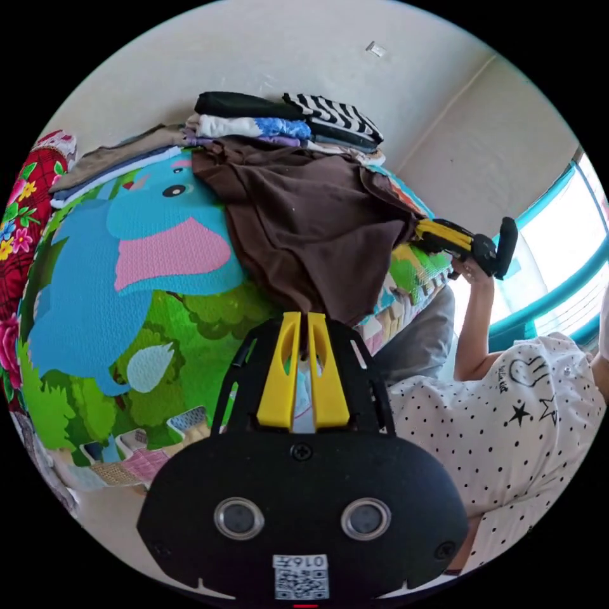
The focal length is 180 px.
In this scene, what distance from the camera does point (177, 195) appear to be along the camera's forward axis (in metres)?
0.261

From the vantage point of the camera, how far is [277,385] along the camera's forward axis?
0.073 metres

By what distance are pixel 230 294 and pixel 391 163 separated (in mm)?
1929

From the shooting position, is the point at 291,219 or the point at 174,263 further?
the point at 291,219

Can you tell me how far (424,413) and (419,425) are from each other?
25 millimetres

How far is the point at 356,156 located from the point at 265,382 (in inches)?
38.92

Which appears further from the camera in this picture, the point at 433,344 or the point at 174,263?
the point at 433,344

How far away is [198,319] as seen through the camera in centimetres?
19.9

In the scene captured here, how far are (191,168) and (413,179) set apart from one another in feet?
6.260

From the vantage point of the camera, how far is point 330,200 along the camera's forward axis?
390mm

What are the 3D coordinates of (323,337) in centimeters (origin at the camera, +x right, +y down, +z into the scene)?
(1.0, 1.5, 9.8)

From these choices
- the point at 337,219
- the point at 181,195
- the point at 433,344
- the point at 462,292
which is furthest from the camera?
the point at 462,292

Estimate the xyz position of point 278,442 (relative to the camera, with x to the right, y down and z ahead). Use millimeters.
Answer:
(-9, 42, 48)

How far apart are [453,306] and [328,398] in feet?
2.307

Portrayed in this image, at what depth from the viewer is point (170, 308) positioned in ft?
0.616

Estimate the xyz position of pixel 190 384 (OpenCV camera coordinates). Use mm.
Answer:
(-133, 85, 169)

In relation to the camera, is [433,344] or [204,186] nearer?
[204,186]

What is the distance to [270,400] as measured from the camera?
0.219ft

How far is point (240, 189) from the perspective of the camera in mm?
283

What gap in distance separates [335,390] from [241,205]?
0.348 m

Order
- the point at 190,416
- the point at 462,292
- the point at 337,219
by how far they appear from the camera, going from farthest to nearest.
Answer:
the point at 462,292 > the point at 337,219 > the point at 190,416

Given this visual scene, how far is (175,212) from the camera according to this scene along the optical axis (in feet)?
0.799

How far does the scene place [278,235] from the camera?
0.297 m
